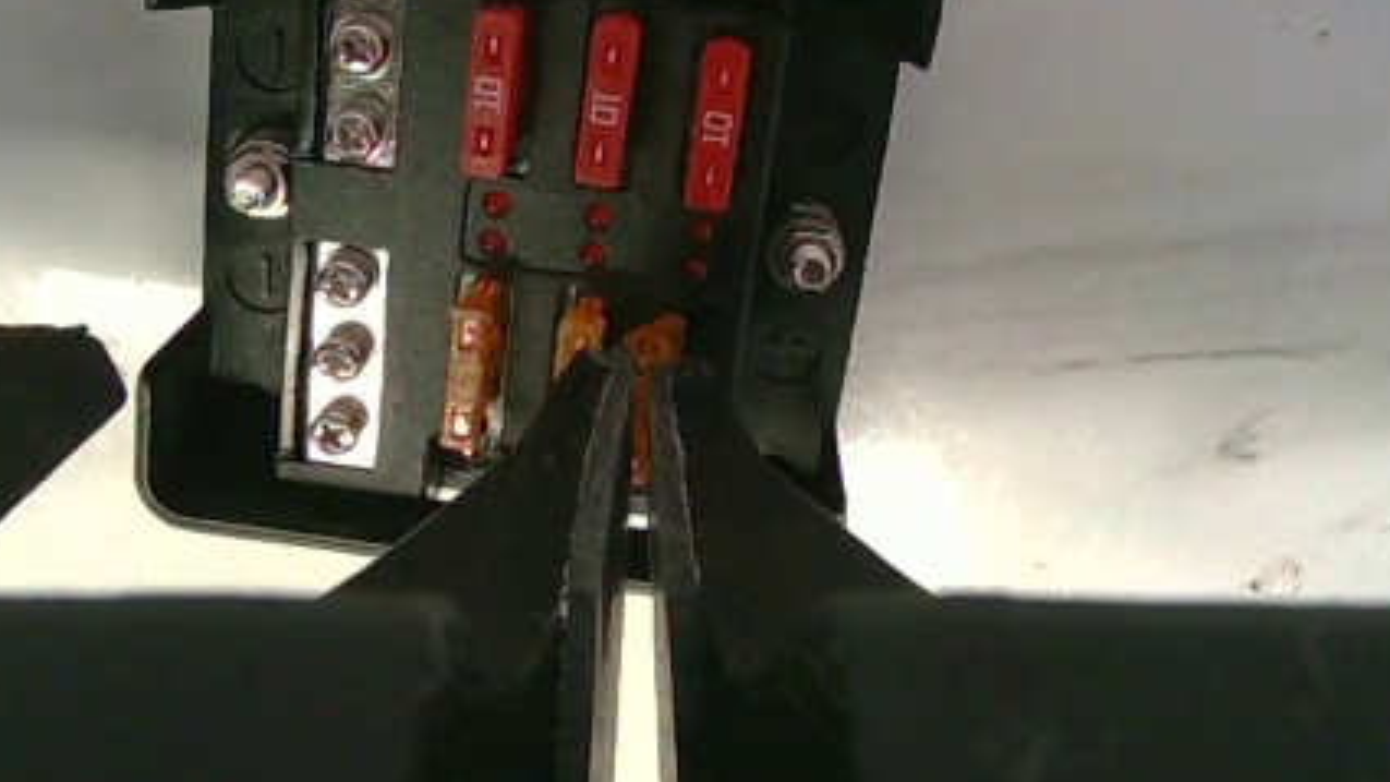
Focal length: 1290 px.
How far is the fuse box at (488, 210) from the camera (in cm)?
16.3
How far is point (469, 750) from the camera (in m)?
0.046
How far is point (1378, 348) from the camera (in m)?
0.179
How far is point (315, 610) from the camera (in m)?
0.036
